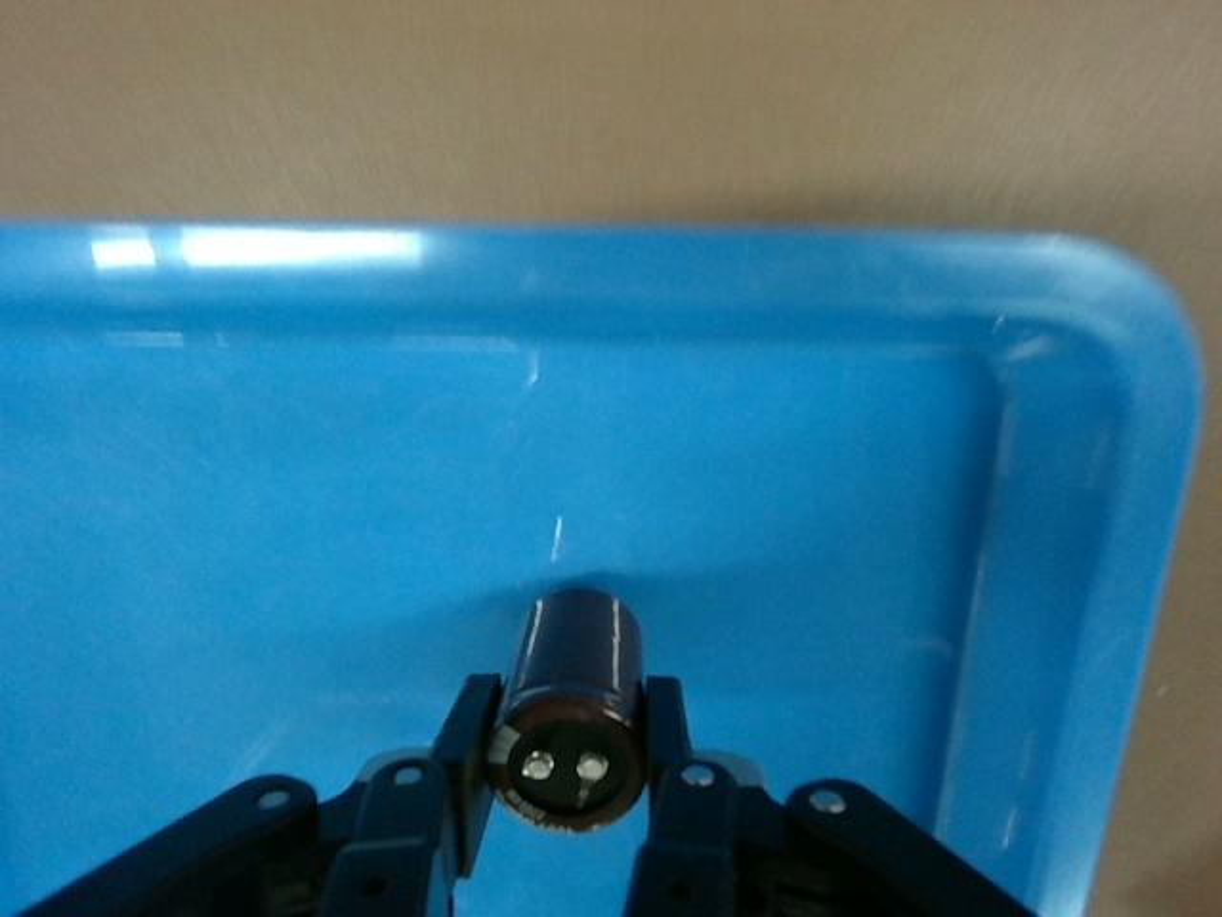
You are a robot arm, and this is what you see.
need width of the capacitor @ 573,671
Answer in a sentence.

A gripper closing on the capacitor @ 573,671 needs an opening of about 1.0 in.

